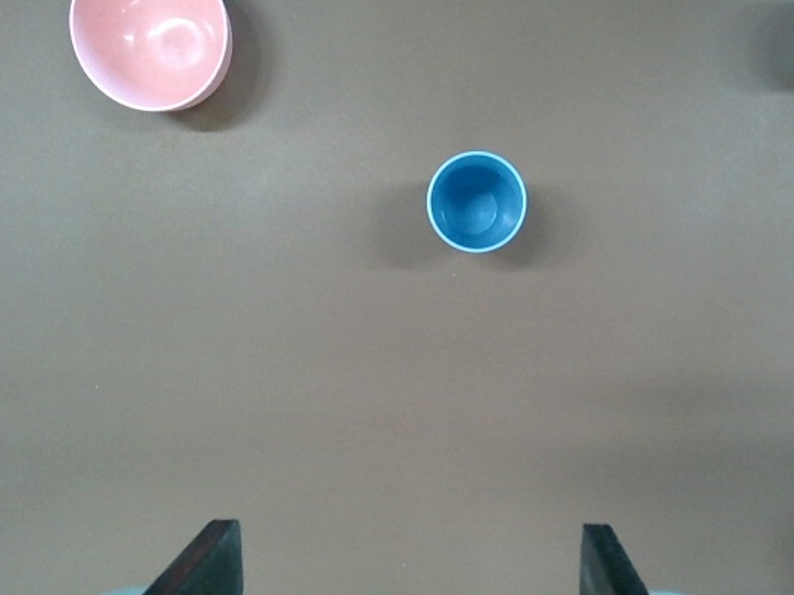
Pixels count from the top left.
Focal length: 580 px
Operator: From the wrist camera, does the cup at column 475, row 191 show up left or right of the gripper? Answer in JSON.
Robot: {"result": "right"}
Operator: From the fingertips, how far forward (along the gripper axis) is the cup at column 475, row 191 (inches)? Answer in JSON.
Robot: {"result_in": 15.9}
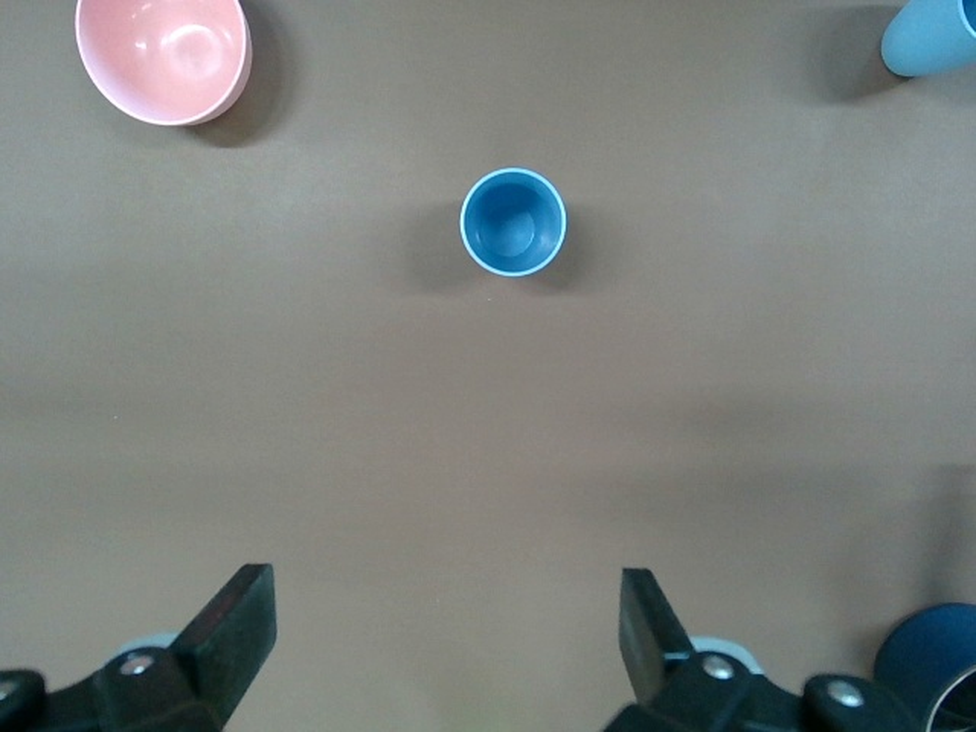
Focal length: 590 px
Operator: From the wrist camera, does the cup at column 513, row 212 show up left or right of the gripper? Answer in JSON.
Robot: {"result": "right"}
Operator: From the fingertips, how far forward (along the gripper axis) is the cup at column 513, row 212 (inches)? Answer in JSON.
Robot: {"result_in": 15.3}
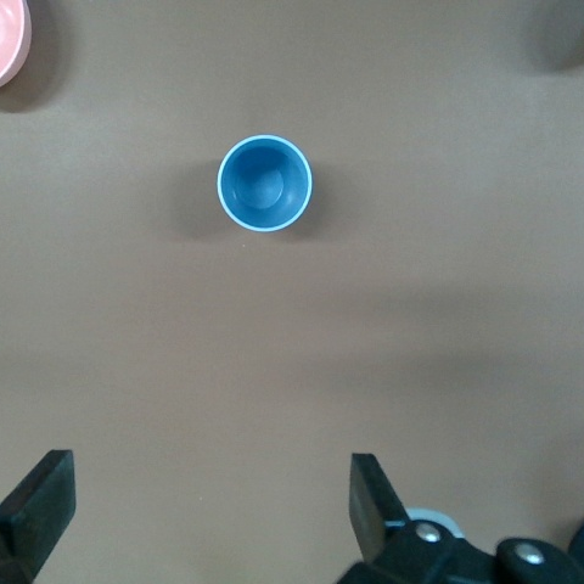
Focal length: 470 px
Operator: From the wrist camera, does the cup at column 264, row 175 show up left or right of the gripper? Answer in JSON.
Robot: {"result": "right"}
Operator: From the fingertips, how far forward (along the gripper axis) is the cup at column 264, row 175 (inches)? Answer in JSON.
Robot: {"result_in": 13.5}
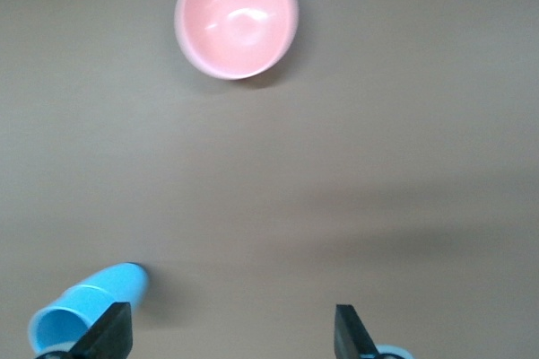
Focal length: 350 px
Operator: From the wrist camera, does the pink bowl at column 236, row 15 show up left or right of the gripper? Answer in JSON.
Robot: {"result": "left"}
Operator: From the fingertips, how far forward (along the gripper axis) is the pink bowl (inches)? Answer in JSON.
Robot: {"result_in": 11.9}
